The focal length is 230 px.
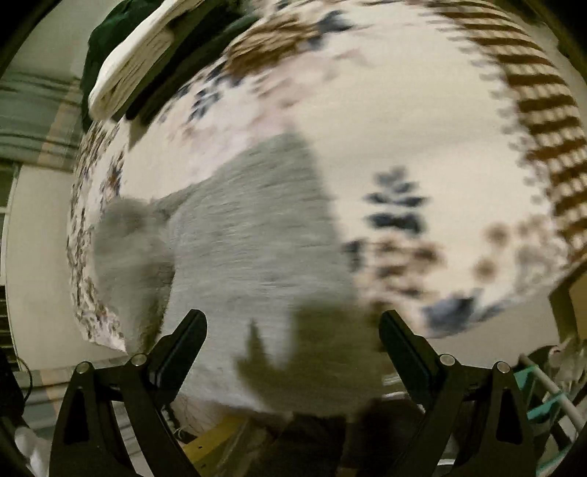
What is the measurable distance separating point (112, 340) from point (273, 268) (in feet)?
1.374

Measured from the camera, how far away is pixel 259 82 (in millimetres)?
188

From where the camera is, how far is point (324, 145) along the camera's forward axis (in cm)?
15.7

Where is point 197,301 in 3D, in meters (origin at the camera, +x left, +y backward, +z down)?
(0.091, -0.201, 0.050)

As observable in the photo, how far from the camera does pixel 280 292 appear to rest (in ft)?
0.553

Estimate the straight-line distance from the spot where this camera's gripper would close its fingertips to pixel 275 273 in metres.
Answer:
0.047

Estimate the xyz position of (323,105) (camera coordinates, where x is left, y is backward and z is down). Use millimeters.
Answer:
(-25, -158, -118)

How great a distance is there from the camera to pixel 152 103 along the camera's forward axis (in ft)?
0.881

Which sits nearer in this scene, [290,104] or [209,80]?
[290,104]

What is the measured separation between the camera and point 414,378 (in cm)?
6.8

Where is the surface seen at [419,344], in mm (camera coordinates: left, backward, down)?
(-52, -75, 39)

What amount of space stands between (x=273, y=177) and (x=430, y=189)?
117 millimetres

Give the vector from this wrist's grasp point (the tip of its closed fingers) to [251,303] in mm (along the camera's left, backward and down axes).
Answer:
(34, -49, 8)

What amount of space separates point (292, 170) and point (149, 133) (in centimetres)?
30.1

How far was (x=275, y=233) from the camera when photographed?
0.171 meters

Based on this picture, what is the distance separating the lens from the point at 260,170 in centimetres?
17.7

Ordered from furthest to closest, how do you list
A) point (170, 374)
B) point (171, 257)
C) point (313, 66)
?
1. point (171, 257)
2. point (313, 66)
3. point (170, 374)

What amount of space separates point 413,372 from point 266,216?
0.474 ft

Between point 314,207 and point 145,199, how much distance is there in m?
0.264

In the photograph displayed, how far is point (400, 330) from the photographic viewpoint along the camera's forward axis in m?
0.087

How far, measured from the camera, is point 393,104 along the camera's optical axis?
13.1 centimetres

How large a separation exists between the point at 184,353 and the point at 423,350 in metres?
0.098

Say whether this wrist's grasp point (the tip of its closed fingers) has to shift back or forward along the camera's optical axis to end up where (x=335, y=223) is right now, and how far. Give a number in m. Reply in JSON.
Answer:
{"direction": "forward", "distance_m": 0.028}

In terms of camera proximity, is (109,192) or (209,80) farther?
(109,192)

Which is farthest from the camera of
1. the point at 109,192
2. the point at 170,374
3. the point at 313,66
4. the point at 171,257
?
the point at 109,192

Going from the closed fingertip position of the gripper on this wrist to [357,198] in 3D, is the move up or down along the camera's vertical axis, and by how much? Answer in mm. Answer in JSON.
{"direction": "up", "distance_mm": 72}
